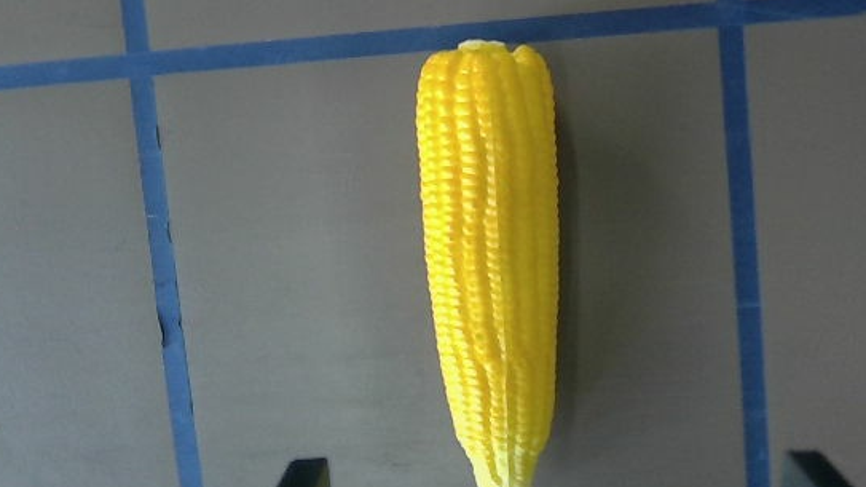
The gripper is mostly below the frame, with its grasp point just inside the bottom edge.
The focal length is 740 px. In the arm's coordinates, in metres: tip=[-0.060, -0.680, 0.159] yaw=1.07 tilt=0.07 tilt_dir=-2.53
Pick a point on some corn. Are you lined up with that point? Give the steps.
Corn: at (485, 107)
Where the gripper would land: (544, 338)
Error right in the image ≈ -0.020 m
Error up in the image ≈ 0.085 m
Image right, in the arm's axes = (cos(yaw), sin(yaw)) = (cos(1.07), sin(1.07)) = (0.480, 0.877)
Image up, in the arm's axes = (-sin(yaw), cos(yaw)) = (-0.877, 0.480)
Move = error right · image right + error up · image up = -0.020 · (0.480, 0.877) + 0.085 · (-0.877, 0.480) = (-0.084, 0.023) m
New position = tip + move = (-0.060, -0.680) + (-0.084, 0.023) = (-0.144, -0.657) m
Length of the move = √((-0.084)² + 0.023²) = 0.087 m
Lined up (within 0.02 m)? 0.087 ≥ 0.02, so no
